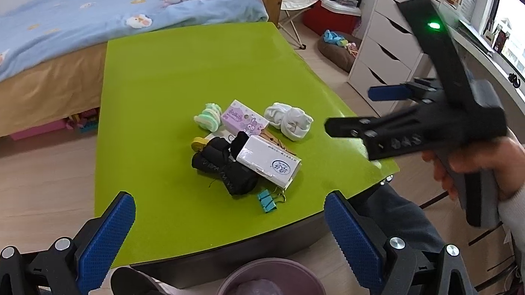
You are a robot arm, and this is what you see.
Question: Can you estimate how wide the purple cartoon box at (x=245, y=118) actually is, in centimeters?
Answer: Around 4.2 centimeters across.

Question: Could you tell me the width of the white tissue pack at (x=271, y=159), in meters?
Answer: Around 0.039 meters across.

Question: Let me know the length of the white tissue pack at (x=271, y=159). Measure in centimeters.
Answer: around 6.7 centimeters

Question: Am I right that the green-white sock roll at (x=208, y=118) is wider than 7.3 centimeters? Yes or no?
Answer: No

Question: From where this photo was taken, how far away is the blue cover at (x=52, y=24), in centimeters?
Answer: Close to 64.7 centimeters.

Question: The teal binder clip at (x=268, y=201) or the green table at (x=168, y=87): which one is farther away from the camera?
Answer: The green table is further.

